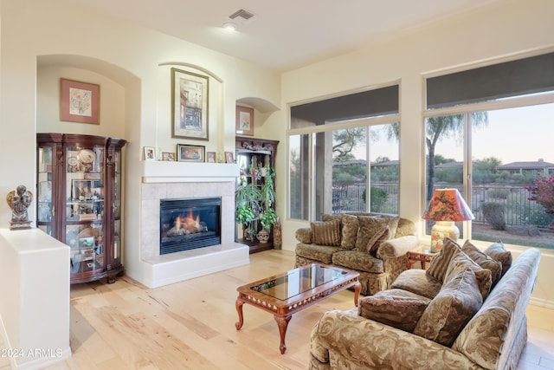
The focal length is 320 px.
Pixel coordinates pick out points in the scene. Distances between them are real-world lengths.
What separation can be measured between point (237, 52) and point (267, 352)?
14.6ft

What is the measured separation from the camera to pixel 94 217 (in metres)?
4.15

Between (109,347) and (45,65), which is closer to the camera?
(109,347)

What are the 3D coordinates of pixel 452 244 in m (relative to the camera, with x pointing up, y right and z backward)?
(-0.54, 1.58, -2.88)

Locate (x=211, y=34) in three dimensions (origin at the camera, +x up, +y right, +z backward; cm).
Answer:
(216, -94, -457)

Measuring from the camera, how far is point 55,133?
4.02m

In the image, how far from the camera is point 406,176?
4605 millimetres

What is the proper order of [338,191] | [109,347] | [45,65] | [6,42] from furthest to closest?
[338,191] > [45,65] > [6,42] > [109,347]

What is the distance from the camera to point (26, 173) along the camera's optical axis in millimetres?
3523

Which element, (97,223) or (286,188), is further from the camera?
(286,188)

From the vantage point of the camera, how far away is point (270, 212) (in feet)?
20.1

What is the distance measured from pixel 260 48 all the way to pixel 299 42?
2.12 feet

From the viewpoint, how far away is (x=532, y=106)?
144 inches

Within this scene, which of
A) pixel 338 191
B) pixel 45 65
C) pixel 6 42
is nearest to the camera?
pixel 6 42

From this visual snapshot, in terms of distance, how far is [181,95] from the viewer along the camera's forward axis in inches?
192

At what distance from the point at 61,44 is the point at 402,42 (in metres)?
4.44

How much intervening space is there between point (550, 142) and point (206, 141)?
4.54 meters

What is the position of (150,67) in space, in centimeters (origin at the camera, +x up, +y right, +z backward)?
(166, -178, -449)

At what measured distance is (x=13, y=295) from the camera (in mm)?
2504

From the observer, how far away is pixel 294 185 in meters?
6.23

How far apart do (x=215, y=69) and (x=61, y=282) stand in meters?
3.88

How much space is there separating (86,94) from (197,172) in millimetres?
1831
